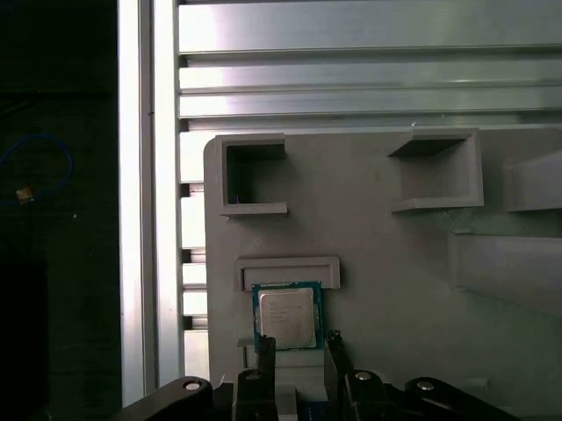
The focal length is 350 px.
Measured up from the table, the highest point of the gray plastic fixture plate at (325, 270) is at 0.8in.
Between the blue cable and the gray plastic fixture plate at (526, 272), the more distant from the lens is the blue cable.
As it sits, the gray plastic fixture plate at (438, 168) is 1.9in tall.
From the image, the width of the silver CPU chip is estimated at 1.2in.
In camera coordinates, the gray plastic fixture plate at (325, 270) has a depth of 7.5in.
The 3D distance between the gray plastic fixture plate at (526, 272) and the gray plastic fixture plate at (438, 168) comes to 3.0in.
